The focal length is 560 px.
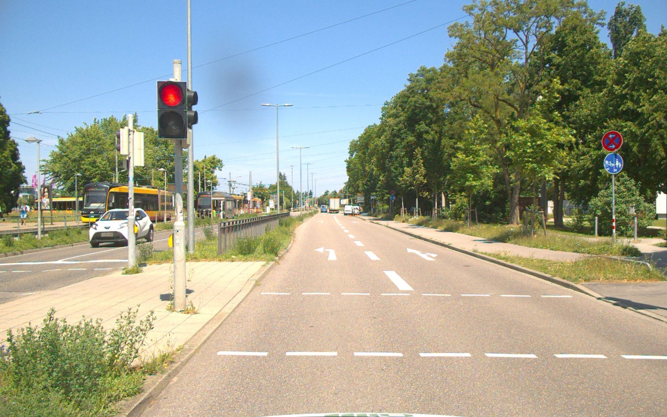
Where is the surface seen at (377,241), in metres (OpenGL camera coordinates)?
(1.70, -1.55, -24.95)

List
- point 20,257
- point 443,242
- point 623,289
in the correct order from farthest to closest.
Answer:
point 443,242 > point 20,257 > point 623,289

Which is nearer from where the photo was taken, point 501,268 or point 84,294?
point 84,294

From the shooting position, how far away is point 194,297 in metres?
8.95

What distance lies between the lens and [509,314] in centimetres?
797

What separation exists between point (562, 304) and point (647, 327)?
5.84ft

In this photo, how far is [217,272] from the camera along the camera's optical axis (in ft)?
39.0

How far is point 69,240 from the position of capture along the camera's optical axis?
24.2m

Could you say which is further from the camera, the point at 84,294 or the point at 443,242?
the point at 443,242

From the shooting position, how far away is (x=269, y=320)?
7486mm

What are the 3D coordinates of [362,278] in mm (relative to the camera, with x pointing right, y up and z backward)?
(508, -1482, -11931)

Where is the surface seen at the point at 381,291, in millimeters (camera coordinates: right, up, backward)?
(764, -1479, -10035)

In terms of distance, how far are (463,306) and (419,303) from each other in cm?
68

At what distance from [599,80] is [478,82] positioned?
9.65 metres

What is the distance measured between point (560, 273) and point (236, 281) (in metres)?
6.78

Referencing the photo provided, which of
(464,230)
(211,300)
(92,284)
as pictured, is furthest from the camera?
(464,230)

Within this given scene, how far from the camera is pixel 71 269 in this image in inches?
566

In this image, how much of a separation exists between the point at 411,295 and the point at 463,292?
1.06 metres

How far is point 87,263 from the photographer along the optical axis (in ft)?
52.5

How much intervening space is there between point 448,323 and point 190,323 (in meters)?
3.27

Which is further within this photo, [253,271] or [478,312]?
[253,271]

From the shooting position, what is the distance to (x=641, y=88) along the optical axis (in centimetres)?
2928

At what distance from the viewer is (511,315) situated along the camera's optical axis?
7.97 meters
